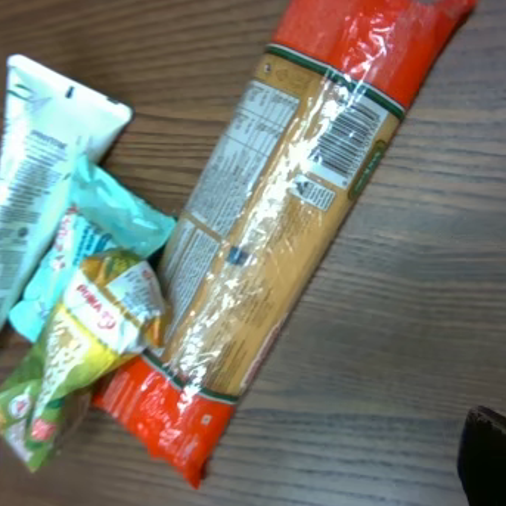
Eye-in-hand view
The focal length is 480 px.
1. distance left right from fingers to the orange-ended packet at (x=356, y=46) in mm? Answer in a sentence.
I'd say 62 millimeters right.
2. How far must the jaws travel forward to reach the level of the orange-ended packet in mm? Tell me briefly.
Something like 181 millimeters.
3. Would you say the barcode at (x=340, y=151) is less than 300 millimeters from the gripper's fingertips? (yes/no)
yes
4. Along the gripper's forward direction, how far do the fingertips have left to the tube at (x=64, y=121) in mm? Tell me briefly.
Looks like 229 millimeters.
